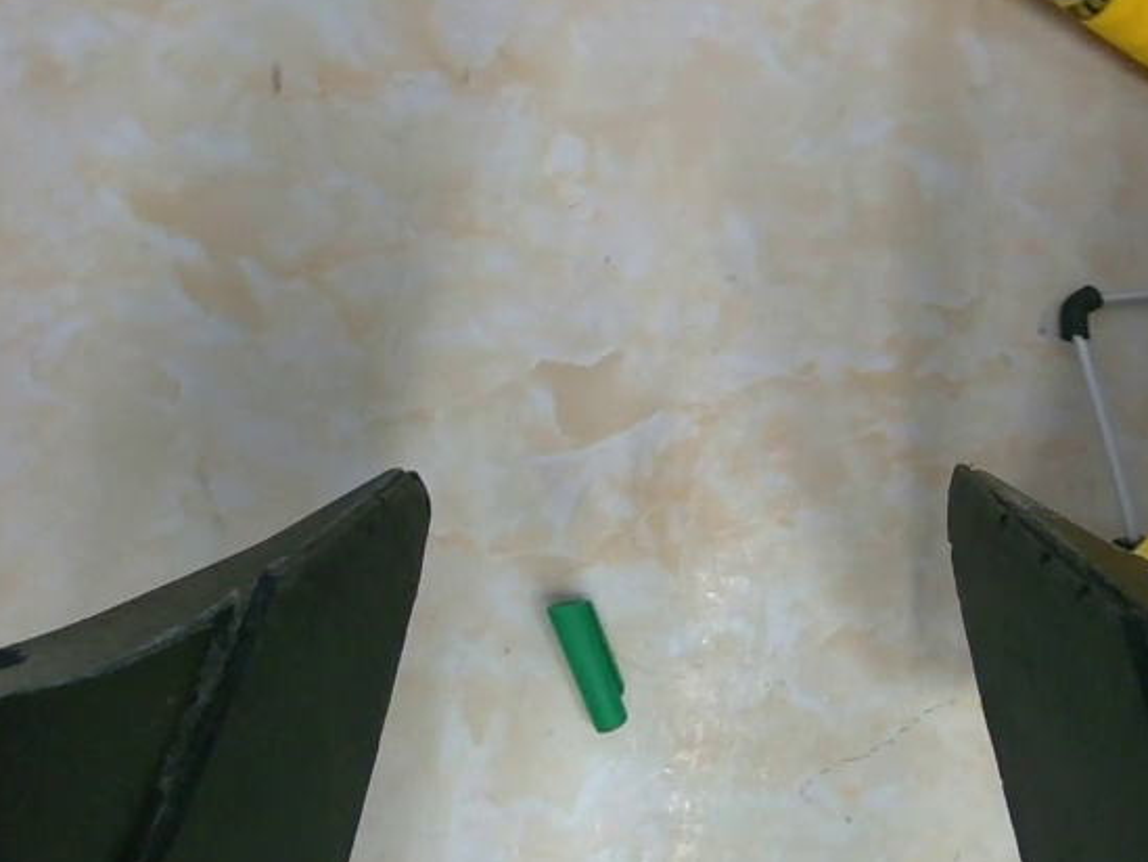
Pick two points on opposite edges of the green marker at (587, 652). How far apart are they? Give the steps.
True span ≈ 4.2 cm
Opposite edges: (567, 601), (618, 727)
Apparent span = √((618 − 567)² + (727 − 601)²) = 136 px
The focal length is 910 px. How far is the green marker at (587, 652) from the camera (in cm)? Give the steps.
Depth = focal length × true span / apparent span = 910 × 4.2 / 136 = 28.1 cm
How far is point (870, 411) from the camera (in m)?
0.329
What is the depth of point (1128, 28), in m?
0.369
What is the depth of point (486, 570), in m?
0.274
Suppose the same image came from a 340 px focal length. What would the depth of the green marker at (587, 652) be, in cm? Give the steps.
Depth = focal length × true span / apparent span = 340 × 4.2 / 136 = 10.5 cm
